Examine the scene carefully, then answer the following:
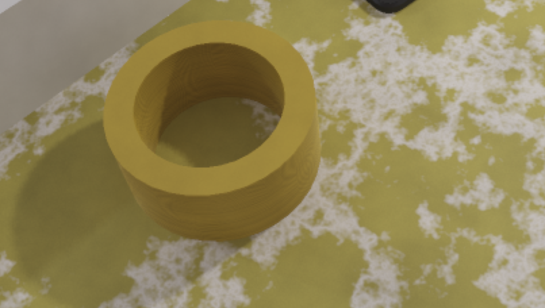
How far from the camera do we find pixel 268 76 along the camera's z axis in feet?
1.44

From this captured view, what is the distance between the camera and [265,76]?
442 mm

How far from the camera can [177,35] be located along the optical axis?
440 mm

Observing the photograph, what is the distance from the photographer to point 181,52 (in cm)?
43.6

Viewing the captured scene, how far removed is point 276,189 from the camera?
0.40 metres
